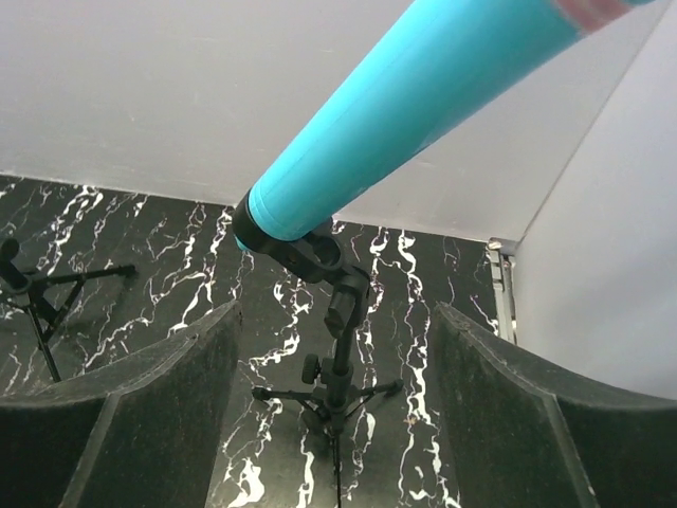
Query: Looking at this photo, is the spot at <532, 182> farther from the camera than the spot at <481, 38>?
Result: Yes
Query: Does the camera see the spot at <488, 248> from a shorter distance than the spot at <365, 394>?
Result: No
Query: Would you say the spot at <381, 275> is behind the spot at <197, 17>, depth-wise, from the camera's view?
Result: Yes
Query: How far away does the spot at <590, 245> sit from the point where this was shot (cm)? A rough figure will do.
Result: The scene depth at the spot at <590, 245> is 41 cm.
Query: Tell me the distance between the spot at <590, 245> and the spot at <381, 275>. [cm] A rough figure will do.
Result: Straight-line distance, the spot at <590, 245> to the spot at <381, 275>: 25 cm.
